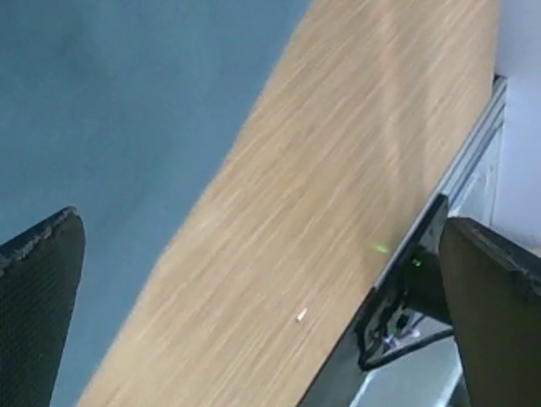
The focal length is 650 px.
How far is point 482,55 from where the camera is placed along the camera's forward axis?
70.5 centimetres

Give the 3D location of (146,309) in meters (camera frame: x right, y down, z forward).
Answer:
(-0.062, 0.053, 0.338)

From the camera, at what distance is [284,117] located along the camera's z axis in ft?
1.278

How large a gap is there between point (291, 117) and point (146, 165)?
0.186 metres

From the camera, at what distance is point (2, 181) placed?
0.186m

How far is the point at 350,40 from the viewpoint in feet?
1.408

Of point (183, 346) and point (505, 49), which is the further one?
point (505, 49)

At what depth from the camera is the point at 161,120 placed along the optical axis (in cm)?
21.9

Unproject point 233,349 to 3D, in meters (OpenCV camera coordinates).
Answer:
(-0.024, 0.093, 0.432)

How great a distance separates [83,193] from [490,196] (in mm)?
817

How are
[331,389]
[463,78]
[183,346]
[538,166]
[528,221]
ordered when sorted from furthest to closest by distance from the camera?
[528,221] > [538,166] > [463,78] > [331,389] > [183,346]

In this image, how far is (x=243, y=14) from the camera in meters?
0.239

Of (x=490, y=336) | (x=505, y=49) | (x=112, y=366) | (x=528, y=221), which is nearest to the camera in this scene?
(x=490, y=336)

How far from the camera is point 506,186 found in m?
0.945

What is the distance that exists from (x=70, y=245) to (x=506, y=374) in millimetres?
85

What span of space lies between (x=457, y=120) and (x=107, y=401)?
1.625 feet

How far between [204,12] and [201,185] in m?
0.069

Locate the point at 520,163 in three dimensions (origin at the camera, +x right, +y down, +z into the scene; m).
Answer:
(0.350, -0.056, 0.906)

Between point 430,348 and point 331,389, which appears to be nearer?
point 331,389

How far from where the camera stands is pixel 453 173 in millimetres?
746

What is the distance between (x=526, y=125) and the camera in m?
0.860

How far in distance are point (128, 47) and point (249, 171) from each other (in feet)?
0.606
